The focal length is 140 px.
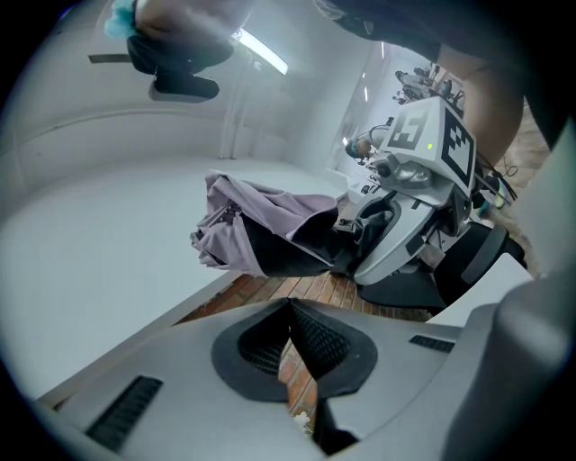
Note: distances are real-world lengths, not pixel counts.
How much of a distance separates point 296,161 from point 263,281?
9.356 feet

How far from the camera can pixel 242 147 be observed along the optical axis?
186.5 cm

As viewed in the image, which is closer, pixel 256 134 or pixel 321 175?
pixel 256 134

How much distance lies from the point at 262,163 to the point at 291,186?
2.832 ft

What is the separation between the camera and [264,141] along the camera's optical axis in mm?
2163

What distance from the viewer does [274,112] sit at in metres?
1.94

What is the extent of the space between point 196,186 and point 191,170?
0.35m

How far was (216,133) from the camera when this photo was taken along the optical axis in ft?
4.67

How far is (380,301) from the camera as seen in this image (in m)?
0.46

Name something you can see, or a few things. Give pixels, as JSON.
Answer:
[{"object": "umbrella", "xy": [261, 230]}]

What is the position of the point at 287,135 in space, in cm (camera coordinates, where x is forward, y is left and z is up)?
(256.0, 0.9, 207.3)

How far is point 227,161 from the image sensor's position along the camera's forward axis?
1.42 meters

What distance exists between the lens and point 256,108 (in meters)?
1.61

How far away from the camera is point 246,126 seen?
1.69 meters

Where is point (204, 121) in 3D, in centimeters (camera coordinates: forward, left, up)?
(121.6, 100.7, 134.2)

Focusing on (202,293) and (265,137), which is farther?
(265,137)

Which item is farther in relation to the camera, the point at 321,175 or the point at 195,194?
the point at 321,175

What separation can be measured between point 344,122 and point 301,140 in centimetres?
100.7
